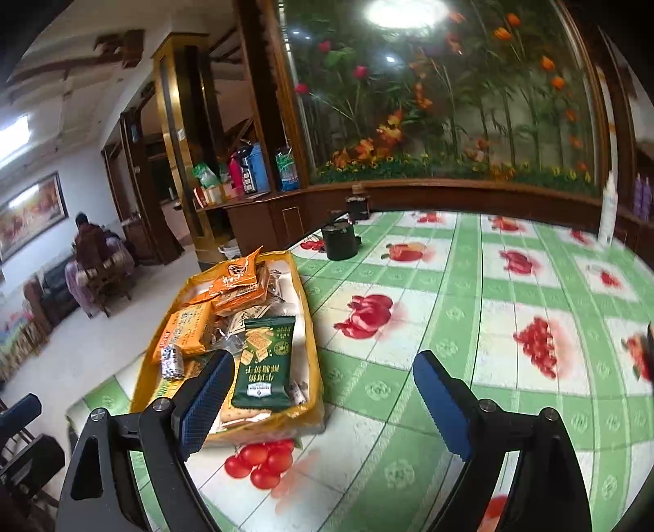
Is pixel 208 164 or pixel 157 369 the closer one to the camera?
pixel 157 369

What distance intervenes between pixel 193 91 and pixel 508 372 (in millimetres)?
2601

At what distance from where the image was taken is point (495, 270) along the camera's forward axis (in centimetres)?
32.5

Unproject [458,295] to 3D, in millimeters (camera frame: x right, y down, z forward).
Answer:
(179, 17, 296)

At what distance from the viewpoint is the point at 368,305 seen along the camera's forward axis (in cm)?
31.9

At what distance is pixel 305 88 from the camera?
46.27 inches

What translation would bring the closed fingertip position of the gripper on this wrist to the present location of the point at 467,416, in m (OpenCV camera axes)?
(0.044, 0.005, -0.069)

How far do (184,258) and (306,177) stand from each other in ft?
8.849

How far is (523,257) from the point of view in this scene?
1.105 feet

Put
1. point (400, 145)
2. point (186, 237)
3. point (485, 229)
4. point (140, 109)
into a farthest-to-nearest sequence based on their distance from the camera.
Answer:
point (186, 237) > point (140, 109) > point (400, 145) > point (485, 229)

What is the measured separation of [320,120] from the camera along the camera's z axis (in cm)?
127.1

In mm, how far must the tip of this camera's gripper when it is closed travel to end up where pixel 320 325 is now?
174

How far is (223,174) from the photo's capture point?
189.0 centimetres

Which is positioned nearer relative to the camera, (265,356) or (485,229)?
(265,356)

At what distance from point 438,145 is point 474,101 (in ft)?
1.081

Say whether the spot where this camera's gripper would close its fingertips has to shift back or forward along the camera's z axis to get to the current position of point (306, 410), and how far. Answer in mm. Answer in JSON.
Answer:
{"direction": "forward", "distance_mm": 27}

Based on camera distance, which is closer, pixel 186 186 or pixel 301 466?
pixel 301 466

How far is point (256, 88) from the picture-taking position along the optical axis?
123.5 cm

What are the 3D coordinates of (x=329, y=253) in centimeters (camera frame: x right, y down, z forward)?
(1.2, -5.2, 45.2)

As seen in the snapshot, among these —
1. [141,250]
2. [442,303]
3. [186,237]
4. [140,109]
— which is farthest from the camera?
[186,237]

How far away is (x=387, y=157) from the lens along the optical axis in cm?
120.2

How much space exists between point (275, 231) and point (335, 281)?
1258mm

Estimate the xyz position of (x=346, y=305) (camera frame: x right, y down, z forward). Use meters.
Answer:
(0.030, 0.031, 0.328)

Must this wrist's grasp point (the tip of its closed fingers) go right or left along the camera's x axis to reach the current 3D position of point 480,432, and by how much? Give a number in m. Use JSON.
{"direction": "right", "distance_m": 0.046}

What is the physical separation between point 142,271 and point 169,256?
60.6 centimetres

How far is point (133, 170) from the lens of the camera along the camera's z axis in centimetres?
253.7

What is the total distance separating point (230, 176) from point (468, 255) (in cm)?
200.6
